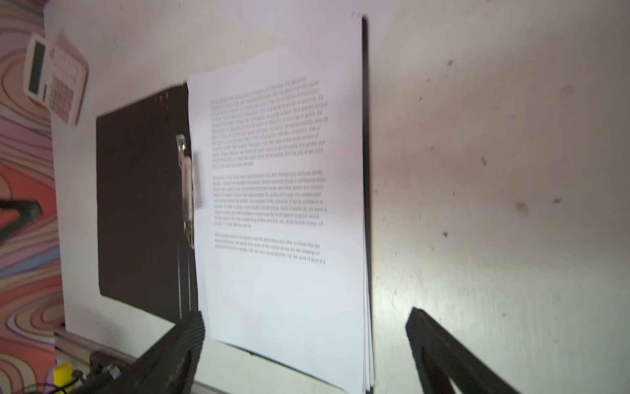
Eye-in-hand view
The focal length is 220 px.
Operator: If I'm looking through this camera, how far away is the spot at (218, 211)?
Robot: 0.267m
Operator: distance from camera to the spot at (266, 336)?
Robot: 0.238m
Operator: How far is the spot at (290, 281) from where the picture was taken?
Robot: 0.224m
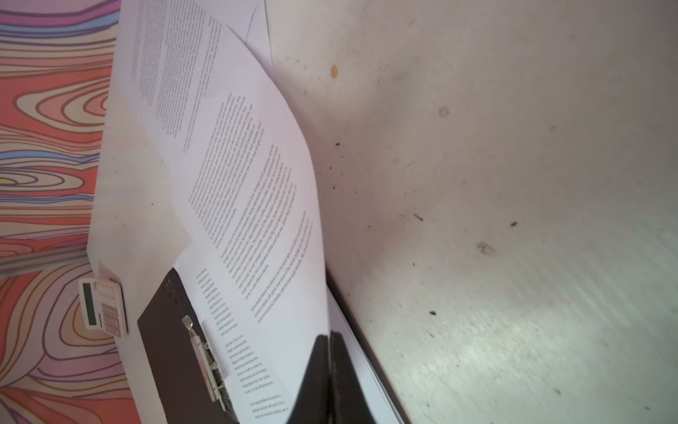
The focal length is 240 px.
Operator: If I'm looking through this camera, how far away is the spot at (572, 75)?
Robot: 0.098m
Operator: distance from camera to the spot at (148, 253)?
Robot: 0.398m
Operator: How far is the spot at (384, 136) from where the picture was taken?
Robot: 0.146m
